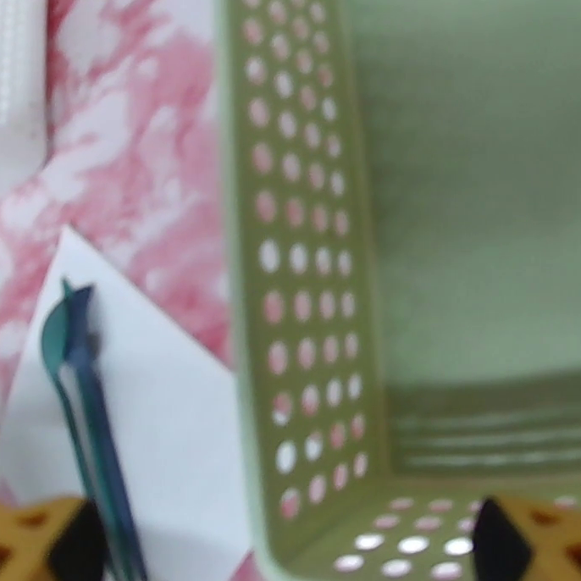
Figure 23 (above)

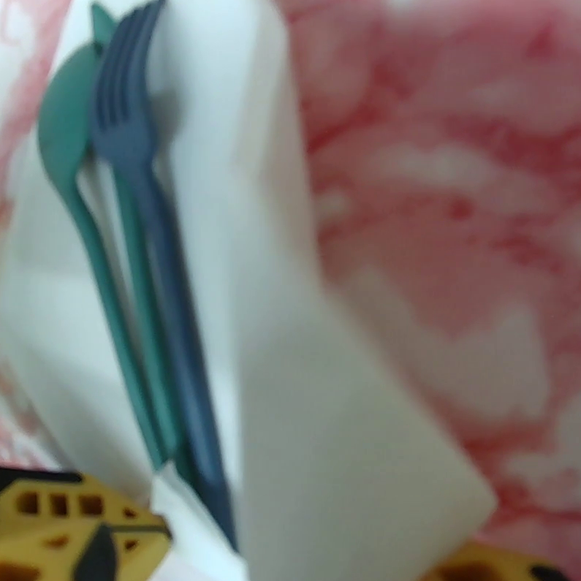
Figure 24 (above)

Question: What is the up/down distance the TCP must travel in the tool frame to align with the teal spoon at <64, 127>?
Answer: Up: 7.4 centimetres.

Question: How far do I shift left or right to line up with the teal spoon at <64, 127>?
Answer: Left: 5.2 centimetres.

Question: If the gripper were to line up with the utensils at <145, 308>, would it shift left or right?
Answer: Left.

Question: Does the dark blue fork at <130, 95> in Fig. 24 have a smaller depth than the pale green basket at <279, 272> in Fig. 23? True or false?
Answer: True.

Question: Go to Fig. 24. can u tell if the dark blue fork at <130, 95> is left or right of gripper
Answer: Left.

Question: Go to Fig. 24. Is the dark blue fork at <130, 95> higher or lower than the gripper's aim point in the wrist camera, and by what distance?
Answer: Up: 8.1 centimetres.

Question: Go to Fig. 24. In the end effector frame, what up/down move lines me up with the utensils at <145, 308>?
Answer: Up: 2.5 centimetres.

